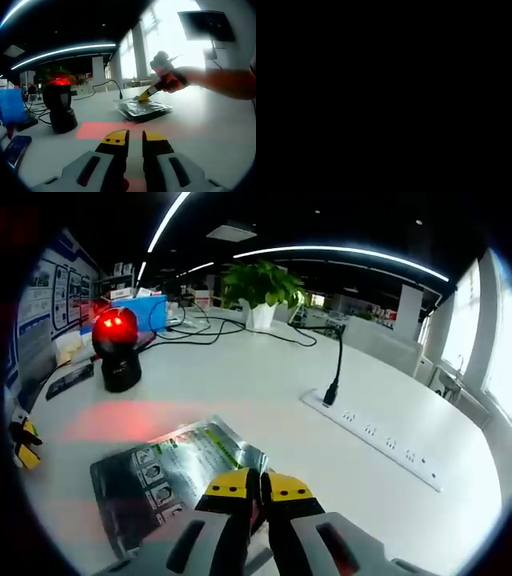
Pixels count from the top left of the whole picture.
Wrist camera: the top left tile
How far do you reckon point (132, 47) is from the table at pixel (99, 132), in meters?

3.02

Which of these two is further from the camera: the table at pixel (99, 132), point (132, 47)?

point (132, 47)

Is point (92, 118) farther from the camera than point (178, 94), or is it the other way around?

point (178, 94)

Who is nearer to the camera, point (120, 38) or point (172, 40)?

point (172, 40)

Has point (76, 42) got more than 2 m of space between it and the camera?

Yep

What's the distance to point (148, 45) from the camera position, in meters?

1.96

